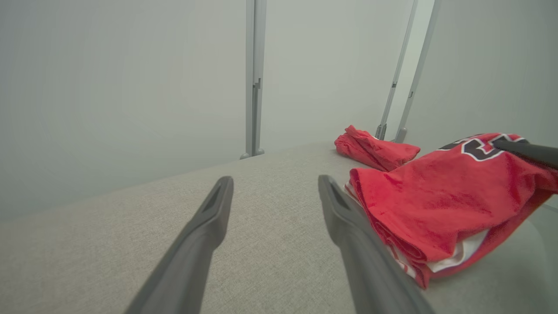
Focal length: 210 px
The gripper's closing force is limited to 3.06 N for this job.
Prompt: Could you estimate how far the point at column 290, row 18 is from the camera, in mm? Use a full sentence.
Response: The point at column 290, row 18 sits 708 mm from the camera.

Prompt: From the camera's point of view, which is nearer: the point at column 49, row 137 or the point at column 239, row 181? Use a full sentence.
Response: Between the point at column 49, row 137 and the point at column 239, row 181, the one that comes first in depth is the point at column 239, row 181.

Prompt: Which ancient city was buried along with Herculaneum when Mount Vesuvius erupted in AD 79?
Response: Pompeii was buried along with Herculaneum in that eruption.

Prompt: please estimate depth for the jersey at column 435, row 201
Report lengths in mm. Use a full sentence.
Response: The jersey at column 435, row 201 lies at roughly 244 mm from the camera.

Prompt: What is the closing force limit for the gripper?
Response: The gripper's closing force is limited to 3.06 N.

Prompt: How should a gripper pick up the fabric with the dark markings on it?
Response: Pinch a loose fold gently and lift slowly so the cloth doesn't snag or tear.

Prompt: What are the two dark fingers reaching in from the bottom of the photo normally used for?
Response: They are normally used to close around an object so it can be gripped and moved.

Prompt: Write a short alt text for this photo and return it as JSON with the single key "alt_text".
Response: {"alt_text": "Two dark gripper fingers over a pale surface, with red fabric items lying to the right."}

